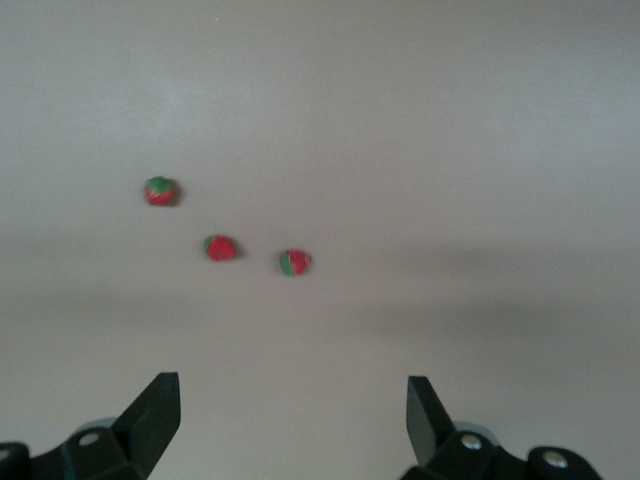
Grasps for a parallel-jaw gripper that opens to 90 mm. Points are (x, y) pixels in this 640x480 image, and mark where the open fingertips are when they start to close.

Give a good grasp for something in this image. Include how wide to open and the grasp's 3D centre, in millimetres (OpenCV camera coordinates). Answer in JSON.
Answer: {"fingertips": [[206, 228], [236, 264]], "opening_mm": 55, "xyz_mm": [-122, 6, 468]}

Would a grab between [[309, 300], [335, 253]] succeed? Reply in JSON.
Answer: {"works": false, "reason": "misses"}

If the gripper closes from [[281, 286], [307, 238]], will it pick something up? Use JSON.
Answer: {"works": true}

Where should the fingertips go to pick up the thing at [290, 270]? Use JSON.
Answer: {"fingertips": [[282, 275], [304, 248]]}

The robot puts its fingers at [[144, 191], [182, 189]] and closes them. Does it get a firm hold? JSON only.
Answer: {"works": true}

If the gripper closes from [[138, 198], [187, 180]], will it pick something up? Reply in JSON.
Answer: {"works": true}

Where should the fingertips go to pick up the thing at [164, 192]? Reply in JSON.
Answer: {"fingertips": [[159, 172], [165, 208]]}

